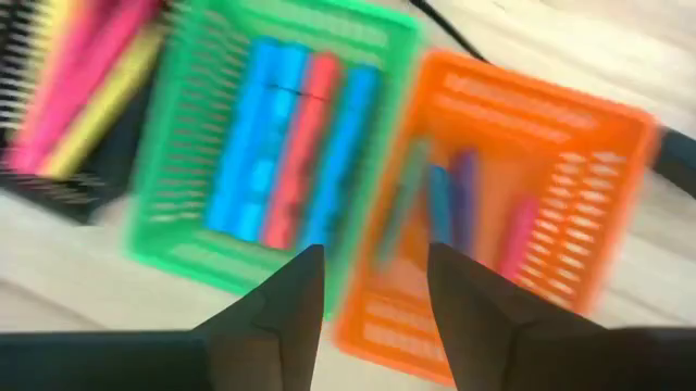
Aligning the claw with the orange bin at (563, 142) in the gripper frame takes 11 cm right and 2 cm up.
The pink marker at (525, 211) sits 14 cm from the gripper's fingertips.
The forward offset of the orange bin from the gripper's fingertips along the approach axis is 10 cm.
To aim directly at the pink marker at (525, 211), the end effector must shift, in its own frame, down.
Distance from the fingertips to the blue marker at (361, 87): 13 cm.
